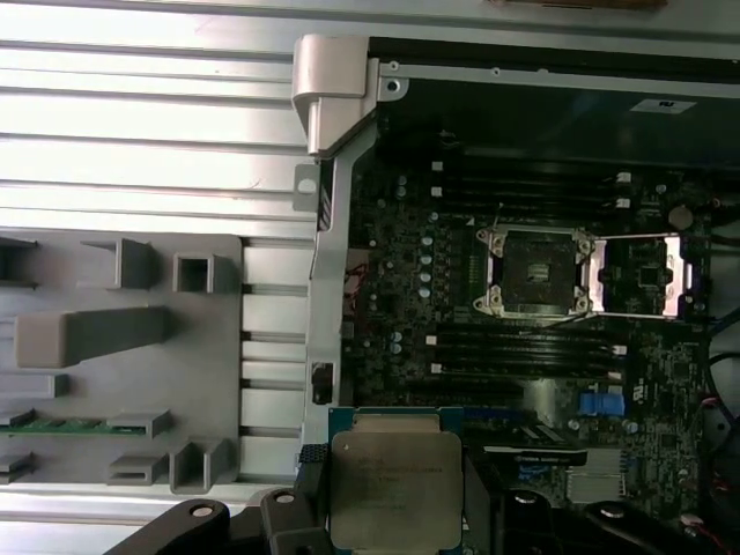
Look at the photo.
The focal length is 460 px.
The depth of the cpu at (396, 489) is 147 mm.
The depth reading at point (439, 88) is 235 mm.
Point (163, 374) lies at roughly 378 mm from the camera.
